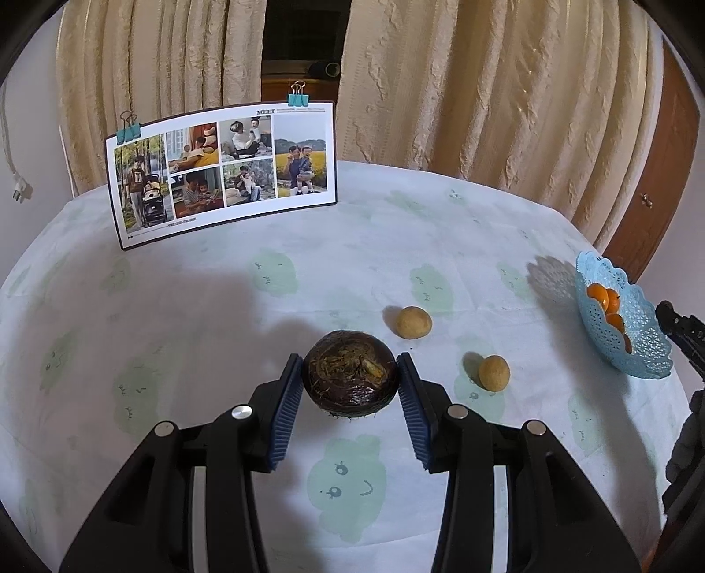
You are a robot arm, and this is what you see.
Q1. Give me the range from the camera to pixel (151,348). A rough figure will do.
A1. 17 centimeters

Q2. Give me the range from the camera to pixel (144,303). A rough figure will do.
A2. 20 centimeters

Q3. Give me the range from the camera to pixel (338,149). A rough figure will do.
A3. 59 centimeters

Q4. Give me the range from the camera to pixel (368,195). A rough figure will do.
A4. 39 centimeters

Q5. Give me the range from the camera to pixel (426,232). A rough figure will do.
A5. 33 centimeters

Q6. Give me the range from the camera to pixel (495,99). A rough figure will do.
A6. 53 centimeters

